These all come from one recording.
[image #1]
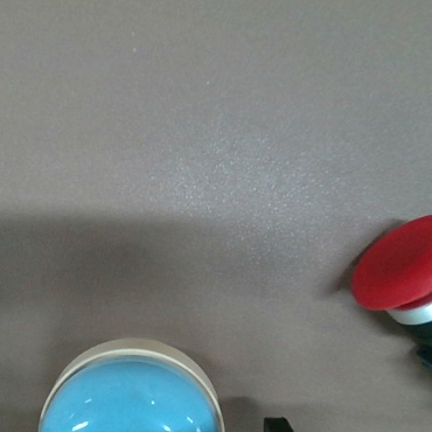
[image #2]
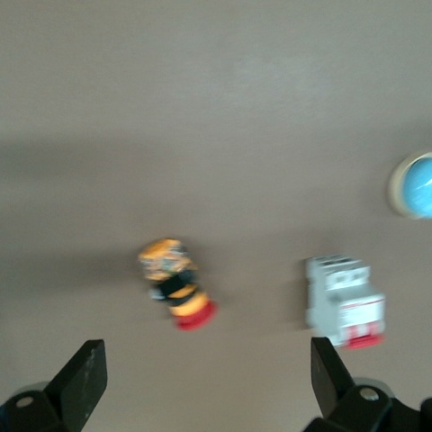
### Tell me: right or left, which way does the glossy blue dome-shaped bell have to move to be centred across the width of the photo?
Left

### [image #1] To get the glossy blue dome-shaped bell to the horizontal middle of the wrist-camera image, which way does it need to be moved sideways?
Right

